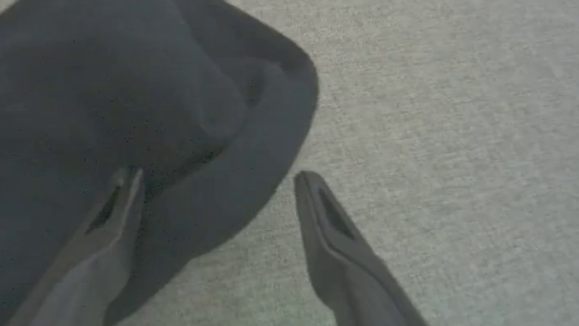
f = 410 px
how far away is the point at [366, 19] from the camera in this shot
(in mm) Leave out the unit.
175
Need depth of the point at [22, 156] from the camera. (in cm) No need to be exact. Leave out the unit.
11
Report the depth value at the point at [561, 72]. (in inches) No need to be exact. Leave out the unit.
8
